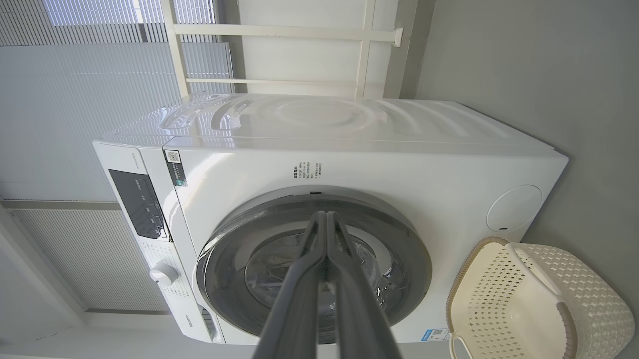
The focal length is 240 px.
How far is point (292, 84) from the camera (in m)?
1.084
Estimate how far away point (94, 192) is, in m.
1.326
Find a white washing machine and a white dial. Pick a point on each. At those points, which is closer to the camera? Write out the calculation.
White washing machine: at (227, 166), depth: about 38.3 cm
White dial: at (162, 273), depth: about 49.6 cm
Depths: 38.3 < 49.6
Closer to the camera: white washing machine
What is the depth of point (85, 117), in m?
1.128
